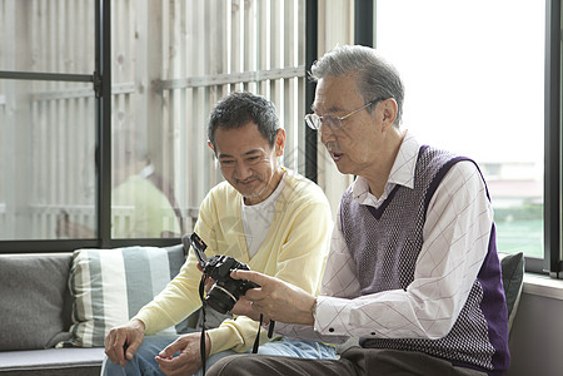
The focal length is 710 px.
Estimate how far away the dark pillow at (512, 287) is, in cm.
192.6
